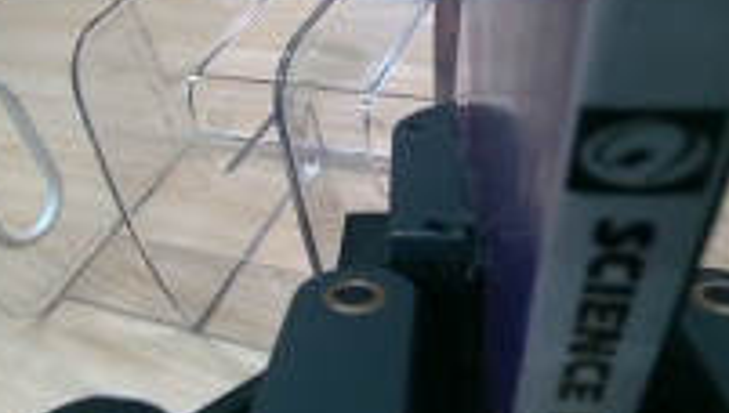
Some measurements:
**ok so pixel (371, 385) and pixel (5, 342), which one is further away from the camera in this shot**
Pixel (5, 342), I'd say.

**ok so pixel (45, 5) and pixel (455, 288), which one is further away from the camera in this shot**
Pixel (45, 5), I'd say.

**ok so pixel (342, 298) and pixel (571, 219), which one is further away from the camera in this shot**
Pixel (342, 298), I'd say.

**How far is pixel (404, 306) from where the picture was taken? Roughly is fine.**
About 73 mm from the camera.

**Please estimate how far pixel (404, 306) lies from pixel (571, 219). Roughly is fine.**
Somewhere around 29 mm.

